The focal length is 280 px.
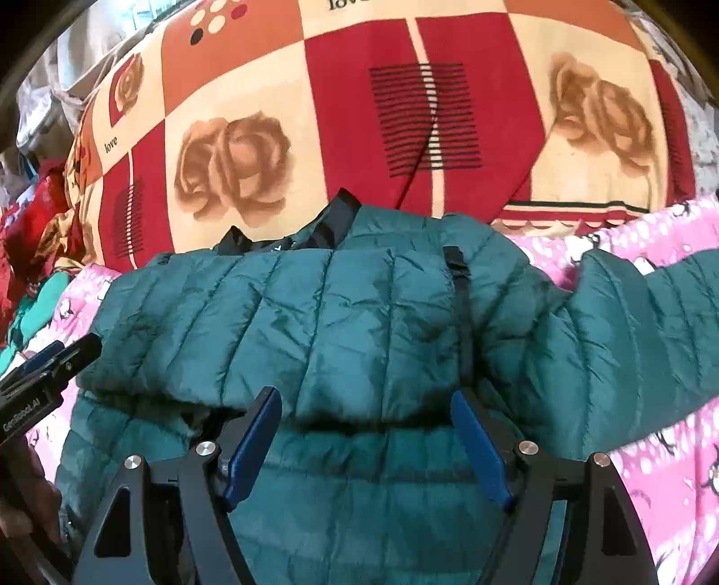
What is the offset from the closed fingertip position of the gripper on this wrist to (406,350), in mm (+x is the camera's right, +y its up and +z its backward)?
(26, 17, -39)

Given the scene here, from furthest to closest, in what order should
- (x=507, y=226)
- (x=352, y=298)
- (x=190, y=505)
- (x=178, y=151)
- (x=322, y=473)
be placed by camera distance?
(x=178, y=151), (x=507, y=226), (x=352, y=298), (x=322, y=473), (x=190, y=505)

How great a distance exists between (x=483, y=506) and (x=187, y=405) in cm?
19.2

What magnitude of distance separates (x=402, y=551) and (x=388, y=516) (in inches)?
0.84

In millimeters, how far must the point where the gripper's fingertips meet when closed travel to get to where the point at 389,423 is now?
35

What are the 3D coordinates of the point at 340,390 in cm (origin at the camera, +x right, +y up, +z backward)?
(-1.3, -4.1, -15.7)

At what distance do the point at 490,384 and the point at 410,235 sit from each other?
145 mm

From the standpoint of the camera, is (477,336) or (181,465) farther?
(477,336)

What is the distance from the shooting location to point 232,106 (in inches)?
9.89

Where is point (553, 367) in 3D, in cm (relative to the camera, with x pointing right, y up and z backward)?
(10.7, -2.7, -12.7)

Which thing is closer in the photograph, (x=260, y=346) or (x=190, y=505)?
(x=190, y=505)

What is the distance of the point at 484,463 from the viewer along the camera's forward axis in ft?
0.240

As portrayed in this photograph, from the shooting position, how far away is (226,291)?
0.669 feet

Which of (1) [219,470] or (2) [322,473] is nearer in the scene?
(1) [219,470]

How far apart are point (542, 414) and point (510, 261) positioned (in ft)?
0.430

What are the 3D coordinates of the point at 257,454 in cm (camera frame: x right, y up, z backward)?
(-3.4, -4.4, -7.9)

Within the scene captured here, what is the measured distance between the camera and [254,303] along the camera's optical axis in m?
0.196

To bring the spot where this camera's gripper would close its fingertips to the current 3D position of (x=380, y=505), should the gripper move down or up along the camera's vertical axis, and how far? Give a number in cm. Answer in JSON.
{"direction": "down", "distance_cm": 5.9}

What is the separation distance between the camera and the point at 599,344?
12.0 cm

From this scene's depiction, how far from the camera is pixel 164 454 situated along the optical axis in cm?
14.3

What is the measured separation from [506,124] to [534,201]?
0.092m

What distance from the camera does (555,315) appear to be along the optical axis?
152mm

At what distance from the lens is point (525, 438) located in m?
0.128

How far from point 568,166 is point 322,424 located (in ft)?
1.175

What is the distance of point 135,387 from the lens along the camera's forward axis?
16.0 cm

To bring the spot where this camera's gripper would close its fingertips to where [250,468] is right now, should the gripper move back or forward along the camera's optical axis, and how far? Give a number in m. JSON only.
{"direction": "back", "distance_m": 0.057}

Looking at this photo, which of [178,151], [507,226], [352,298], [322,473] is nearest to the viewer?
[322,473]
